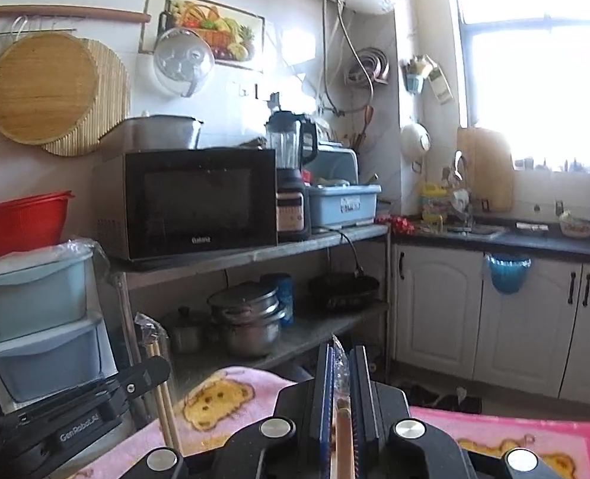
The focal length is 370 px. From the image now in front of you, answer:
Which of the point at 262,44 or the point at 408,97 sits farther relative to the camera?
the point at 408,97

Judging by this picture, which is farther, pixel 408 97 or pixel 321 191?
pixel 408 97

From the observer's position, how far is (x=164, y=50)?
1.14 meters

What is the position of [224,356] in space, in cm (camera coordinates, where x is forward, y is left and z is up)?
(112.0, 23.4, -37.2)

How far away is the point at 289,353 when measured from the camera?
1.16m

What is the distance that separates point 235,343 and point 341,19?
1625 millimetres

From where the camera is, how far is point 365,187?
149.0 cm

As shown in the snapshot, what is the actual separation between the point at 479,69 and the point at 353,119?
85.5 cm

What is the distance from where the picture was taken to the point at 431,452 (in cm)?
6.4

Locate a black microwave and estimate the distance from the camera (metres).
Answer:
[193,201], 0.868 metres

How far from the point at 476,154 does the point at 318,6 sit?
3.865 ft

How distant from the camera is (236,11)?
1.35 meters

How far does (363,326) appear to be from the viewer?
170.8cm

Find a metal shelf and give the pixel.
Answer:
(249, 252)

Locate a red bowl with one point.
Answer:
(22,222)

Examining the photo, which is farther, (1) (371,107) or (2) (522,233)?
(1) (371,107)

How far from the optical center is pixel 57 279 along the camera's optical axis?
2.215ft

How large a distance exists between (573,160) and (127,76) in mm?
2029

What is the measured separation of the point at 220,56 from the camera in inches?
52.64

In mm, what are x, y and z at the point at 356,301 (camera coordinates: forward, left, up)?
(1487, -255, -257)
